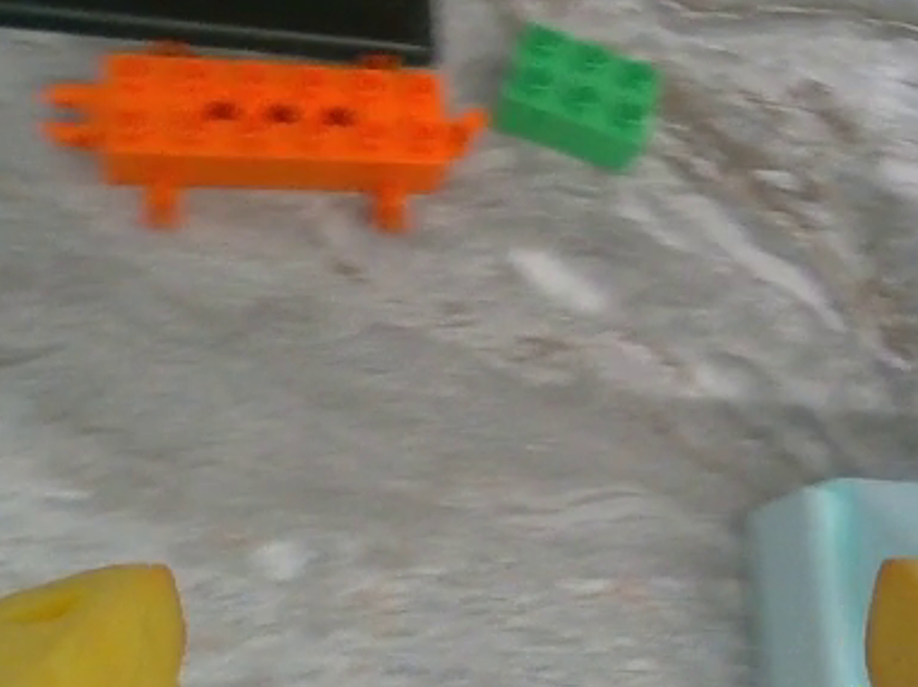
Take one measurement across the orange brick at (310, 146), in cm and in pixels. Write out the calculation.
Physical size ≈ 11.6 cm
Edge pixels: (48, 133), (463, 155)
Apparent size = √((463 - 48)² + (155 - 133)²) = 416 px
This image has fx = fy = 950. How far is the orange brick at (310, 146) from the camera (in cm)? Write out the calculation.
Depth = focal length × physical size / apparent size = 950 × 11.6 / 416 = 26.5 cm
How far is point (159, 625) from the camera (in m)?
0.09
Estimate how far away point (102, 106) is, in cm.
25.6
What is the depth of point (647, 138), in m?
0.33
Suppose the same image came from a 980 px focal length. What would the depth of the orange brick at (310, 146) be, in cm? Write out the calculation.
Depth = focal length × physical size / apparent size = 980 × 11.6 / 416 = 27.3 cm
